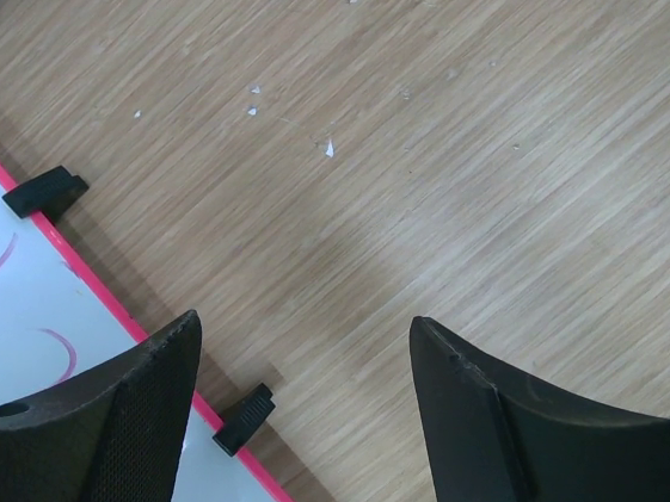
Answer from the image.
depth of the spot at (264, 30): 24 cm.
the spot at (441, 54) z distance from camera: 24 cm.
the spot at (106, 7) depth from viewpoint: 24 cm.
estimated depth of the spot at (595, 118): 23 cm.
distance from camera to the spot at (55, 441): 6 cm.
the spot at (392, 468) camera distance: 24 cm.
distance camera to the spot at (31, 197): 21 cm.
